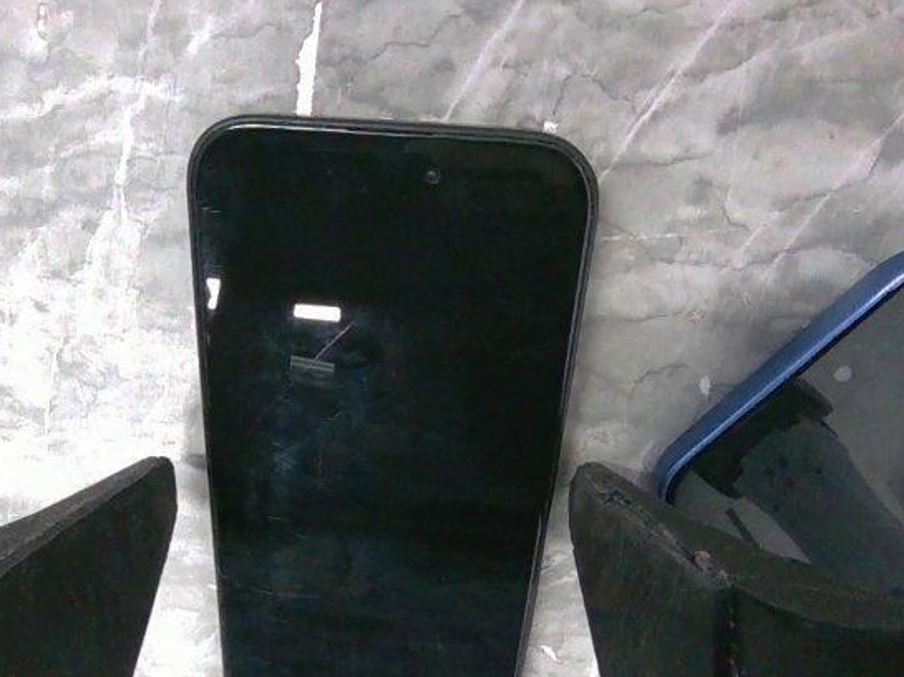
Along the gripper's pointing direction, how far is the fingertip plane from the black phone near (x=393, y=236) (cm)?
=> 2.2 cm
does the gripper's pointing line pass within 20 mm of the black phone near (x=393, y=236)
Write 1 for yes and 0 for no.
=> 0
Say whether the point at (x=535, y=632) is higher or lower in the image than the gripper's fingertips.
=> lower
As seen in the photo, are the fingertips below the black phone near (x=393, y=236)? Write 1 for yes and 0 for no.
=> 1
